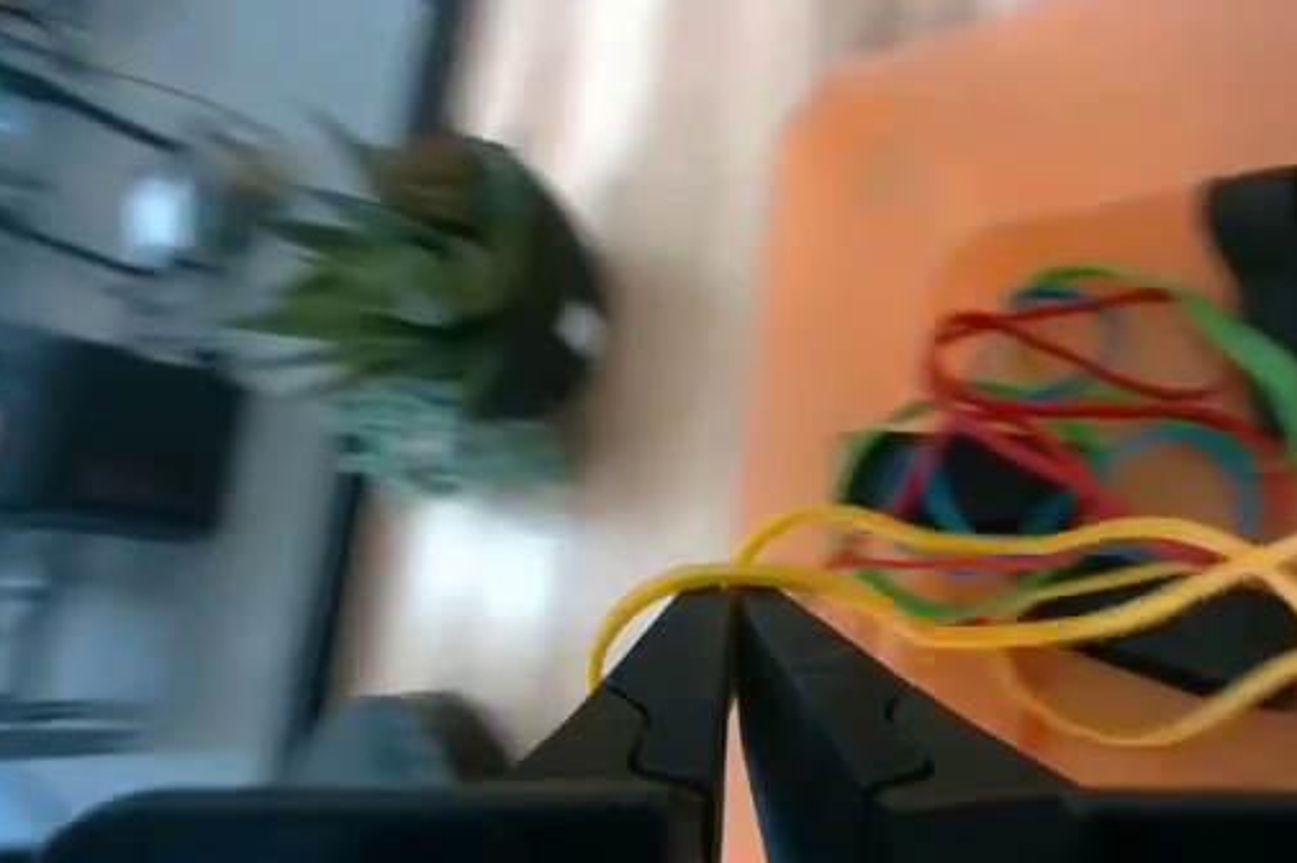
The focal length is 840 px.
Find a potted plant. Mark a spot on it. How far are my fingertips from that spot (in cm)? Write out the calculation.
Where the fingertips would meet: pixel (731, 615), depth ≈ 11.0 cm
Potted plant: pixel (437, 296), depth ≈ 23.1 cm
Forward = object depth - fingertip depth = 23.1 - 11.0 = 12.1 cm
Right of the fingertips ≈ -7.0 cm
Down from the fingertips ≈ -6.7 cm
Straight-line distance = sqrt(forward^2 + right^2 + down^2) = sqrt(12.1^2 + (-7.0)^2 + (-6.7)^2) = 15.5 cm
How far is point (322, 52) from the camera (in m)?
2.633
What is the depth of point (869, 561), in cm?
18.7
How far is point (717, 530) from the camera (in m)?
0.262
